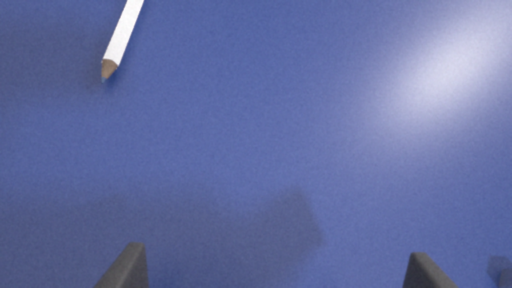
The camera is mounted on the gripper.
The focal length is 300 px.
With respect to the gripper tips, the lateral displacement of the pencil is 0.080 meters to the left.
Pointing the fingers straight at point x=414, y=66 calls for a shift of 0.099 meters to the right and 0.055 meters up.
To line up with point x=220, y=36, the gripper must shift left.
In the gripper frame, the pencil's up/down displacement from the approach line is 0.072 meters up.
Getting the TCP in line with point x=228, y=276 takes 0.018 meters to the left and 0.021 meters down.
The camera's distance to the pencil comes out to 0.160 meters.
